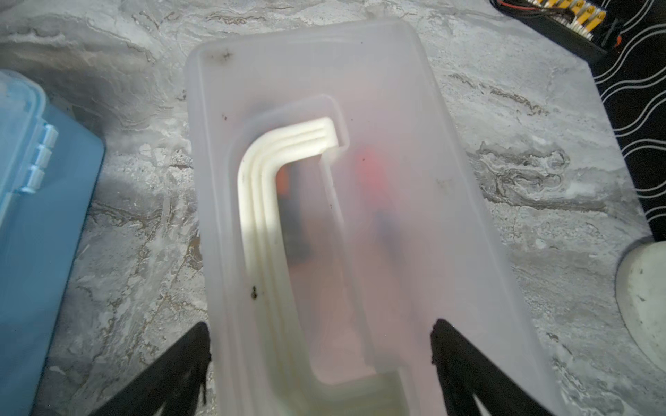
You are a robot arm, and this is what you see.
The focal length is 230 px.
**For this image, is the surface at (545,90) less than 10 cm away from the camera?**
No

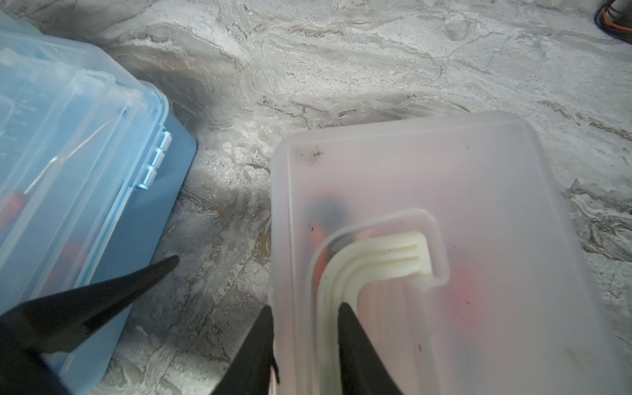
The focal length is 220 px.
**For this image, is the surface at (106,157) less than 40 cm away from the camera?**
Yes

